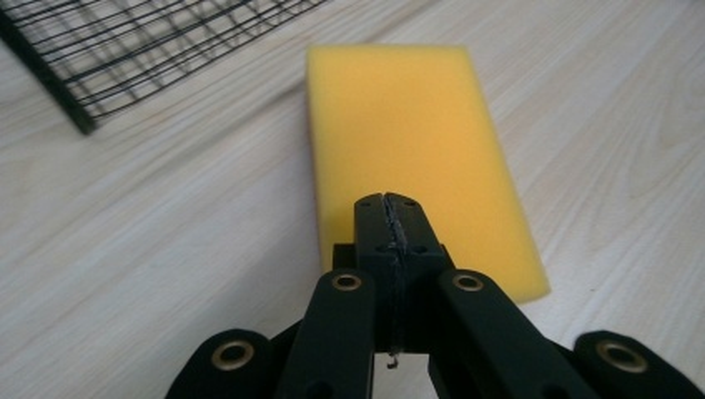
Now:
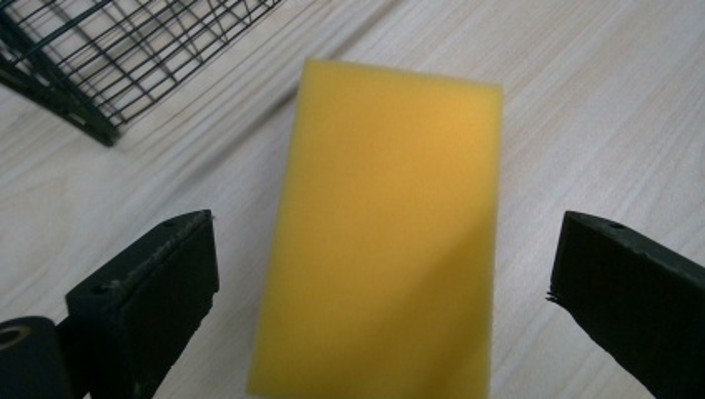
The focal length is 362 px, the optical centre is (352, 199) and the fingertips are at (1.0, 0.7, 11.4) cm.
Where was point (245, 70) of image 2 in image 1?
[228, 83]
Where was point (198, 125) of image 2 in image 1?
[175, 125]
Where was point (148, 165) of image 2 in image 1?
[120, 155]
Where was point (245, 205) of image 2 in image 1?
[224, 187]
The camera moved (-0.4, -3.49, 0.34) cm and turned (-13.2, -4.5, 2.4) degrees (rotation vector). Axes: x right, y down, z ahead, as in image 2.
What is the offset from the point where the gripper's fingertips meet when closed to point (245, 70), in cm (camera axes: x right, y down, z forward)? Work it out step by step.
Same point in image 1: (228, 83)
Lens distortion: small
Corrected for the turn = (228, 83) rotated by (13.2, 4.5, -2.4) degrees = (241, -8)
Shift in y = -8 - 70 = -78 px
Pixels from centre = -8 - 199 = -207 px
Depth = (focal length * move down - pixels from centre * move ahead) / shift = (362 * (-3.49) - (-207) * 0.34) / (-78) = (-1263.38 - (-70.38)) / (-78) = -1193 / (-78) = 15.3 cm
Right of the camera = (x - centre x) * depth / focal length = (245 - 352) * 15.3 / 362 = -4.5 cm
Down from the camera = (y - centre y) * depth / focal length = (70 - 199) * 15.3 / 362 = -5.5 cm
From the fingertips = (right, down, depth) - fingertips = (-4.5, -5.5, 15.3) - (1.0, 0.7, 11.4) = (-5.5, -6.2, 3.9) cm
Would closing now pinch that exact spot? no
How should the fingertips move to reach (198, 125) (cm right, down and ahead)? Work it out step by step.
Same point in image 1: (175, 125)
Lens distortion: small
Corrected for the turn = (175, 125) rotated by (13.2, 4.5, -2.4) degrees = (193, 44)
Shift in y = 44 - 125 = -81 px
Pixels from centre = 44 - 199 = -155 px
Depth = (focal length * move down - pixels from centre * move ahead) / shift = (362 * (-3.49) - (-155) * 0.34) / (-81) = (-1263.38 - (-52.7)) / (-81) = -1210.68 / (-81) = 14.9 cm
Right of the camera = (x - centre x) * depth / focal length = (198 - 352) * 14.9 / 362 = -6.3 cm
Down from the camera = (y - centre y) * depth / focal length = (125 - 199) * 14.9 / 362 = -3.0 cm
From the fingertips = (right, down, depth) - fingertips = (-6.3, -3.0, 14.9) - (1.0, 0.7, 11.4) = (-7.3, -3.7, 3.5) cm
Would closing now pinch that exact spot? no
